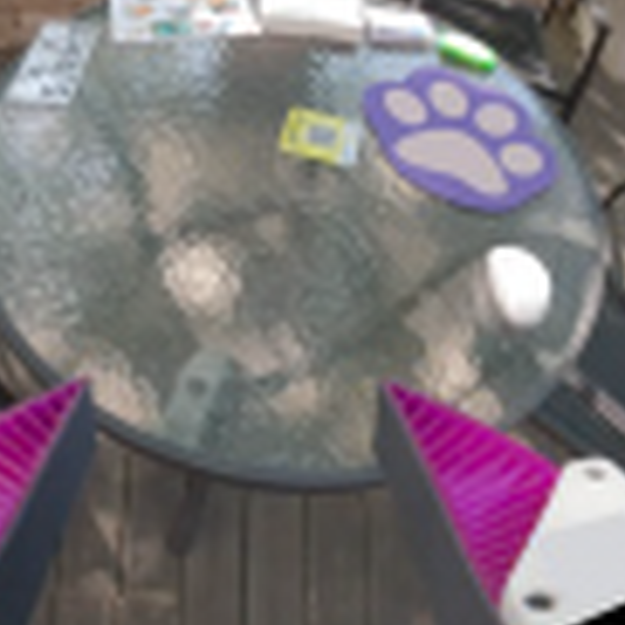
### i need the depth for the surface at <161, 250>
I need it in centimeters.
58.3 centimeters.

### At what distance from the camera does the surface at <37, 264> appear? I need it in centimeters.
54.7 centimeters.

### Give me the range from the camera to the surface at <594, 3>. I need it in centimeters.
128.9 centimeters.

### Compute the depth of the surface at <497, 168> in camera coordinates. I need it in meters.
0.728 meters.

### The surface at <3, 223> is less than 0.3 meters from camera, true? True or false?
False.

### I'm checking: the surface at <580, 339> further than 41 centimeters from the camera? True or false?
True.

